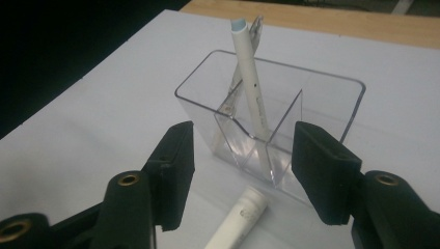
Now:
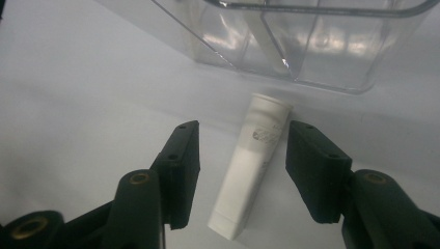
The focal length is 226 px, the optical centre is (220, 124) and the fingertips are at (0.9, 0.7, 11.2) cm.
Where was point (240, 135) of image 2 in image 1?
[231, 211]
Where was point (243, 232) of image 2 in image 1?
out of view
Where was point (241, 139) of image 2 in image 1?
[230, 213]
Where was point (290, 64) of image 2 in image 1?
[274, 176]
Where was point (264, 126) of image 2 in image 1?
[249, 208]
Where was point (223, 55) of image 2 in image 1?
[235, 156]
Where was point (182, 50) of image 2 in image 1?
[209, 144]
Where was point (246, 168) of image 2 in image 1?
[229, 235]
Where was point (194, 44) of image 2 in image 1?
[219, 143]
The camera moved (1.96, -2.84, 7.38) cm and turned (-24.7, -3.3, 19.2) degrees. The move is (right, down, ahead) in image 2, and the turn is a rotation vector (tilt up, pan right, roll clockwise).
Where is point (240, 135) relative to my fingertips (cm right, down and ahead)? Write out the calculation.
Same point in image 1: (231, 211)
Lens distortion: small
With the camera's turn undone = (231, 211) rotated by (24.7, 3.3, -19.2) degrees = (254, 102)
Parallax in y = 102 − 135 = -33 px
Pixels from centre = 102 − 124 = -22 px
Depth = (focal length × move down − pixels from centre × move ahead) ÷ parallax = (226 × (-2.84) − (-22) × 7.38) ÷ (-33) = (-641.84 − (-162.36)) ÷ (-33) = -479.48 ÷ (-33) = 14.5 cm
Right of the camera = (x − centre x) × depth ÷ focal length = (240 − 220) × 14.5 ÷ 226 = 1.3 cm
Down from the camera = (y − centre y) × depth ÷ focal length = (135 − 124) × 14.5 ÷ 226 = 0.7 cm
Offset = (right, down, depth) − fingertips = (1.3, 0.7, 14.5) − (0.9, 0.7, 11.2) = (0.4, 0.0, 3.3) cm
Between the fingers? no
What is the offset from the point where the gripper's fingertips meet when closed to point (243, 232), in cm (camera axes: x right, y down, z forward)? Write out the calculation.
Same point in image 1: out of view, so can't triangulate
Estimated depth ≈ 15.3 cm
Right of the camera = (x − centre x) × depth ÷ focal length = (243 − 220) × 15.3 ÷ 226 = 1.6 cm
Down from the camera = (y − centre y) × depth ÷ focal length = (232 − 124) × 15.3 ÷ 226 = 7.3 cm
Offset = (right, down, depth) − fingertips = (1.6, 7.3, 15.3) − (0.9, 0.7, 11.2) = (0.7, 6.6, 4.1) cm
Between the fingers? no
